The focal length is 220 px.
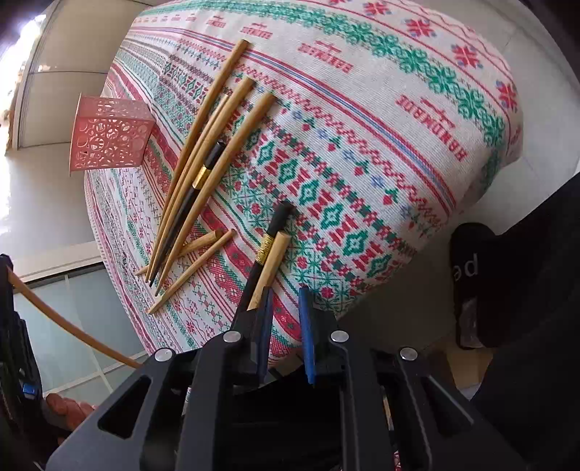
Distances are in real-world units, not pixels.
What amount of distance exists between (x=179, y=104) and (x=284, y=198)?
0.156 metres

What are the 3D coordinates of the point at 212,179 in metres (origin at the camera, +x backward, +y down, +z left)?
(-0.152, -0.044, 0.053)

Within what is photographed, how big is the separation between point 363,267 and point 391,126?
0.234 ft

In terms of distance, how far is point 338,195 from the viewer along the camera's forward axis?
0.109 m

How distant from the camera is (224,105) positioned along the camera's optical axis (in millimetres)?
138

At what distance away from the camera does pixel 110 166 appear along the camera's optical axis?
7.78 inches

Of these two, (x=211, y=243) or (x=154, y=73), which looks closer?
(x=211, y=243)

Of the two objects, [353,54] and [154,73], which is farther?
[154,73]

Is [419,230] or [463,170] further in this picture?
[419,230]

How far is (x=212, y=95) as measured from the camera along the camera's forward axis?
0.142 metres

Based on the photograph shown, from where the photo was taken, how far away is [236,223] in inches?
6.05

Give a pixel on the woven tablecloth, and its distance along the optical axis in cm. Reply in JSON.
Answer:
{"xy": [363, 109], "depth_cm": 9.2}

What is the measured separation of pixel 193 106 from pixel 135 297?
333 mm

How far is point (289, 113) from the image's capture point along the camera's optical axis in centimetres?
11.4

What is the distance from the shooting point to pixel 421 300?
0.412 meters

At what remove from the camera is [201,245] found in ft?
0.582

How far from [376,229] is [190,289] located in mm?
181

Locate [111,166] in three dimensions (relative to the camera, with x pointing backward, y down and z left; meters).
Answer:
(-0.199, -0.089, 0.211)
